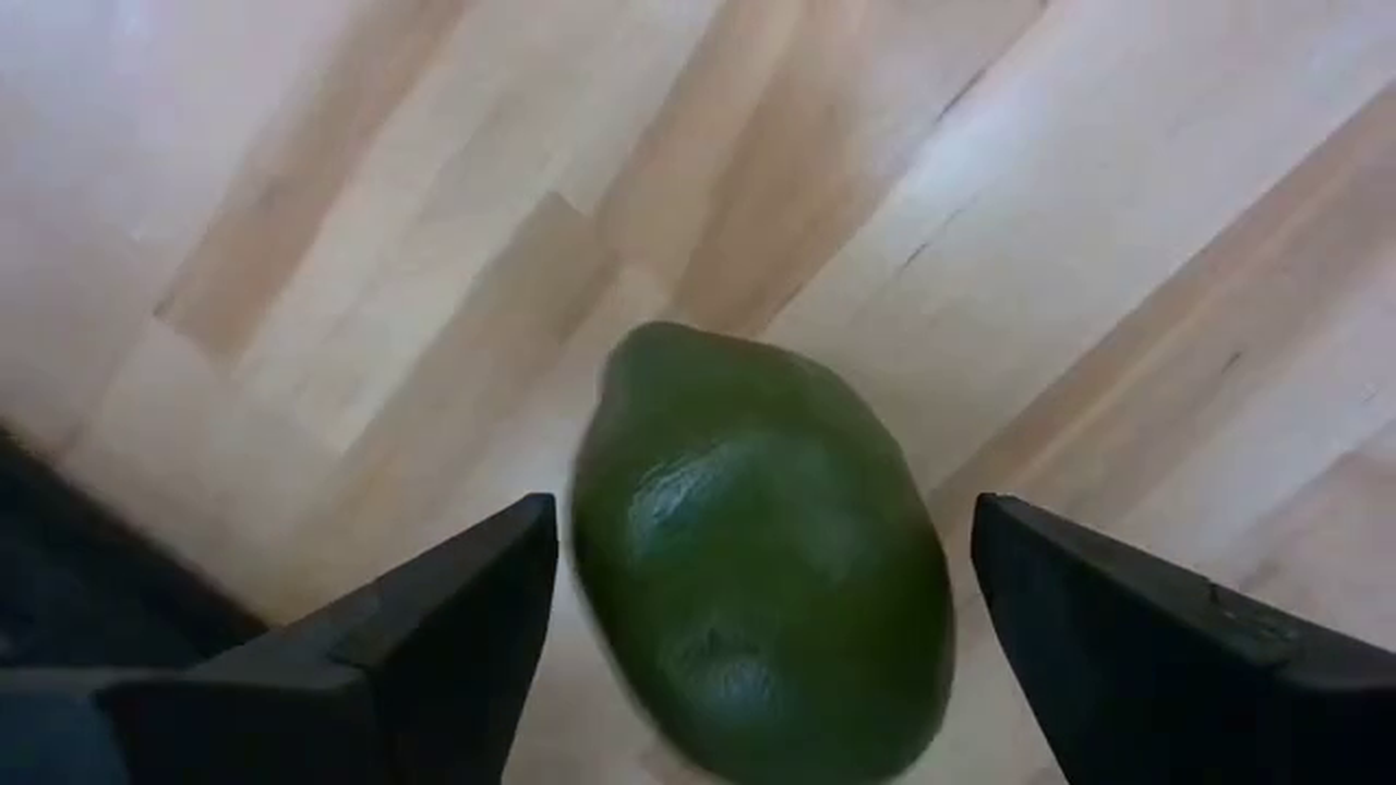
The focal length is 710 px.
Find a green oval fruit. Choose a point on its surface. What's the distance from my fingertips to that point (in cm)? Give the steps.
Where the fingertips would meet: pixel (769, 522), depth ≈ 11.0 cm
Green oval fruit: pixel (760, 554), depth ≈ 8.8 cm
Ahead = object depth - fingertip depth = 8.8 - 11.0 = -2.2 cm
Right of the fingertips ≈ -0.3 cm
Down from the fingertips ≈ 0.0 cm
Straight-line distance = sqrt(ahead^2 + right^2 + down^2) = sqrt((-2.2)^2 + (-0.3)^2 + 0.0^2) = 2.2 cm
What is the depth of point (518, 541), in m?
0.088
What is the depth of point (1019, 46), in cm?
10.7
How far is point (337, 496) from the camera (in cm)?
14.2
